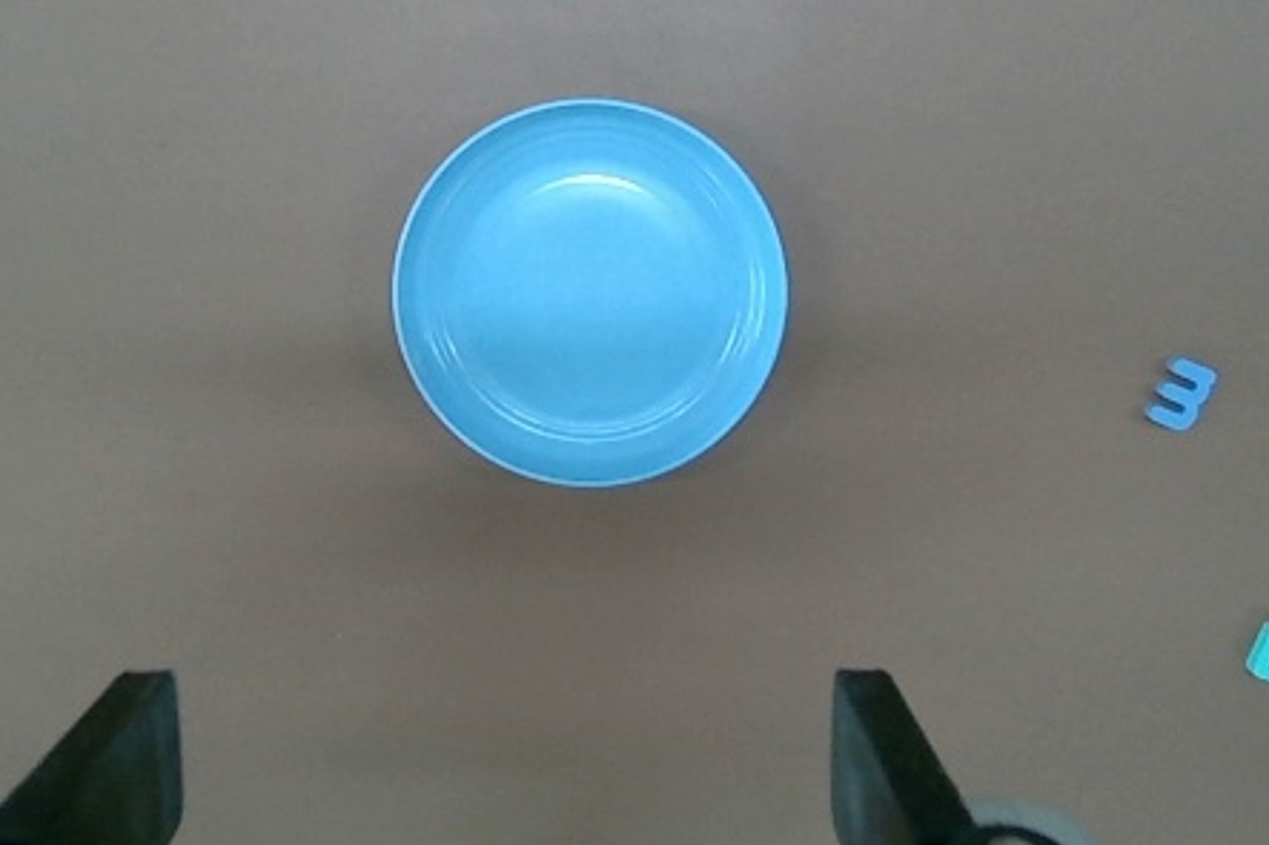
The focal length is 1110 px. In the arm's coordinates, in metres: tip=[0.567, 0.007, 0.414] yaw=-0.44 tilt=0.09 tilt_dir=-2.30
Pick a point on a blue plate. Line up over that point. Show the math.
Blue plate: pixel (591, 264)
Going straight down, the gripper lands at: (579, 258)
Offset right in the image: about 0.006 m
Offset up in the image: about -0.004 m
Image right, in the arm's axes = (cos(yaw), sin(yaw)) = (cos(-0.44), sin(-0.44)) = (0.905, -0.426)
Image up, in the arm's axes = (-sin(yaw), cos(yaw)) = (0.426, 0.905)
Move = offset right * image right + offset up * image up = 0.006 * (0.905, -0.426) + (-0.004) * (0.426, 0.905) = (0.004, -0.006) m
Goal = tip + move = (0.567, 0.007) + (0.004, -0.006) = (0.571, 0.001) m
Distance to move = sqrt(0.004^2 + (-0.006)^2) = 0.007 m
Lined up before the move (within 0.02 m)? 0.007 < 0.02, so yes
